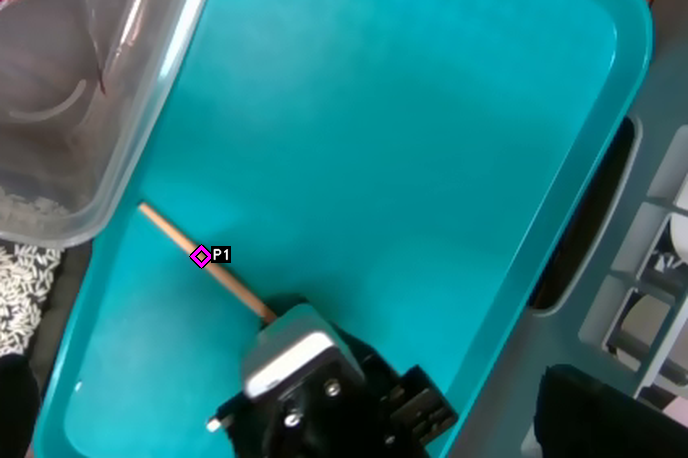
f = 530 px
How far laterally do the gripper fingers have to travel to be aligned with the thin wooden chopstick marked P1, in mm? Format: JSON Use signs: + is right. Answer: {"right_mm": -50}
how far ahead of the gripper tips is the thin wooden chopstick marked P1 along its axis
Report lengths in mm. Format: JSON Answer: {"result_mm": 190}
